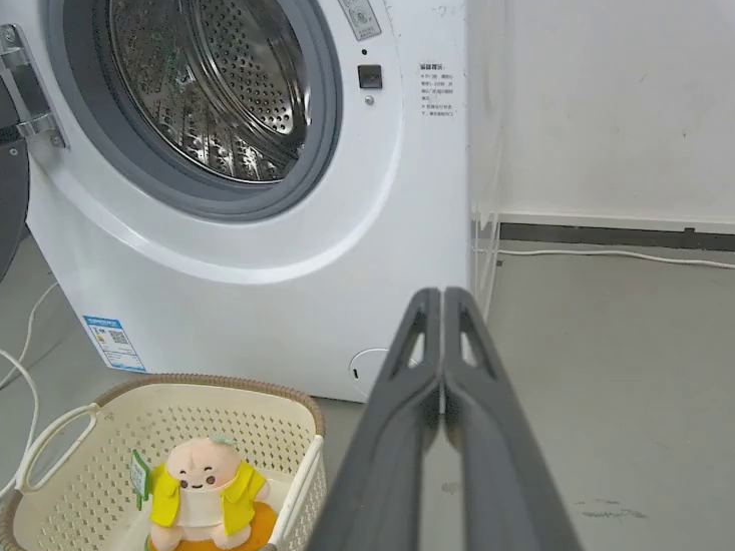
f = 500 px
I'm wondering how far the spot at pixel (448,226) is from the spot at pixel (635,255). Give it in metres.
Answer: 0.671 m
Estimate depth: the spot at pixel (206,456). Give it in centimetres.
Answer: 53.0 cm
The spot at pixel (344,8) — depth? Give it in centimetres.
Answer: 44.1 cm
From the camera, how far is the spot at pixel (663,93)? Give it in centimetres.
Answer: 82.7 cm
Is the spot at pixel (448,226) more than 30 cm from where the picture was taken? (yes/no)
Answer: yes
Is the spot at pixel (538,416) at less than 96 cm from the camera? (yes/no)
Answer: yes
